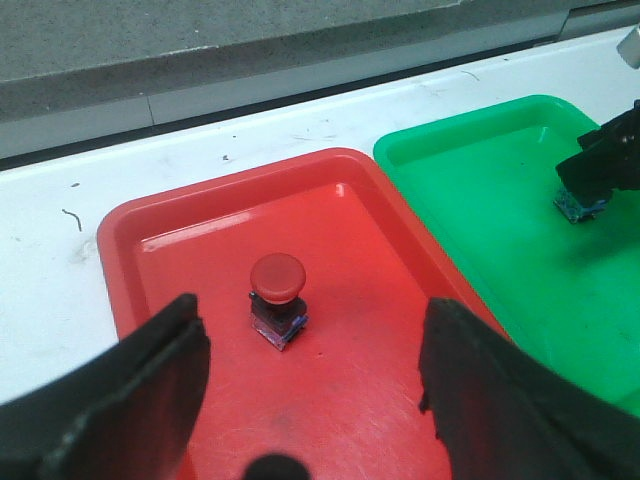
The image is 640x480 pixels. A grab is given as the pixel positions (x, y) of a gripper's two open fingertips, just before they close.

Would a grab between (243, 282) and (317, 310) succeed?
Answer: Yes

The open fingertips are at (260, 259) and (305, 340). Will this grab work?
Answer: Yes

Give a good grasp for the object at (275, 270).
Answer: [[237, 299], [319, 296]]

